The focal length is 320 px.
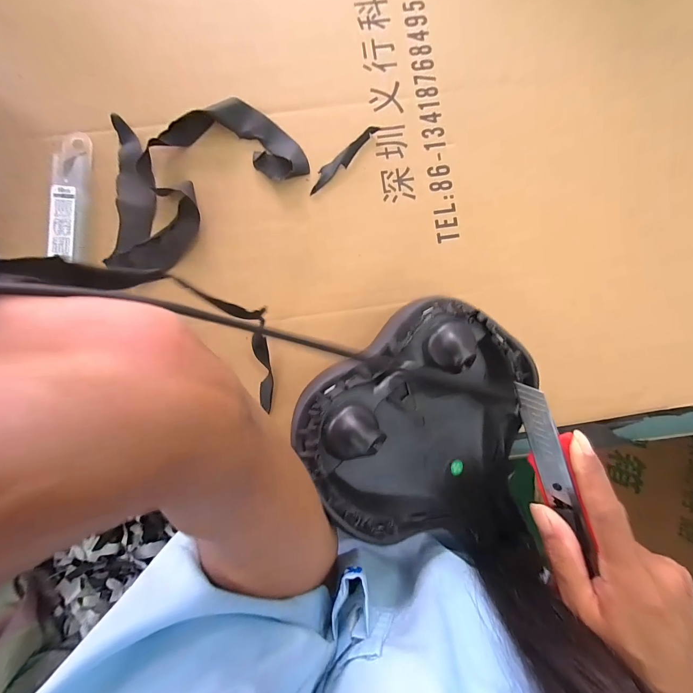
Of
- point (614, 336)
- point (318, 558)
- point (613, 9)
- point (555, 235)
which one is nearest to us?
point (318, 558)

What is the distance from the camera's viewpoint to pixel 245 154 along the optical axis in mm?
262

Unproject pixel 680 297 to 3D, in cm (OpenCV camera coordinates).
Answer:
(43.5, -6.4, 41.0)

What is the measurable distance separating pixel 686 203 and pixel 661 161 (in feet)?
0.223

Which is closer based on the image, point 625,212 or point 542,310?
point 625,212

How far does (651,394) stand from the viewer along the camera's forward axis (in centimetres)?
46.2

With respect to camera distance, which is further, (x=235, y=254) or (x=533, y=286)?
(x=533, y=286)

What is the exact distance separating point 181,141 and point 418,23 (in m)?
0.228

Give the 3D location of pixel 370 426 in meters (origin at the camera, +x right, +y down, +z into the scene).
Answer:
(0.014, 0.048, 0.191)

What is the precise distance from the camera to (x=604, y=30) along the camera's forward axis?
15.83 inches

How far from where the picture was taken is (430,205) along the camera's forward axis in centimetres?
26.9

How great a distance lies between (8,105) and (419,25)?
359 mm

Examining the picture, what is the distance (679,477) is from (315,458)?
0.891 meters

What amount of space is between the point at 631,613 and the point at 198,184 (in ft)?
1.308

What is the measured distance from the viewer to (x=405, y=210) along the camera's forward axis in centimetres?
26.8

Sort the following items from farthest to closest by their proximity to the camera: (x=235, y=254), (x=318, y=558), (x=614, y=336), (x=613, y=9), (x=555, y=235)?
(x=555, y=235), (x=614, y=336), (x=613, y=9), (x=235, y=254), (x=318, y=558)

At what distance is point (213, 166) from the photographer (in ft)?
0.852

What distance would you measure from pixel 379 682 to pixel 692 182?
585mm

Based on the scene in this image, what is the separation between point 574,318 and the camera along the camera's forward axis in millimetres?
557

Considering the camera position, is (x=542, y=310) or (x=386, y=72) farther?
(x=542, y=310)

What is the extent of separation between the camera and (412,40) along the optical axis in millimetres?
270

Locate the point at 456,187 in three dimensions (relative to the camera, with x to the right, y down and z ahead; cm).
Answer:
(22.4, -32.5, 64.0)

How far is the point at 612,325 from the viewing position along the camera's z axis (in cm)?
50.3
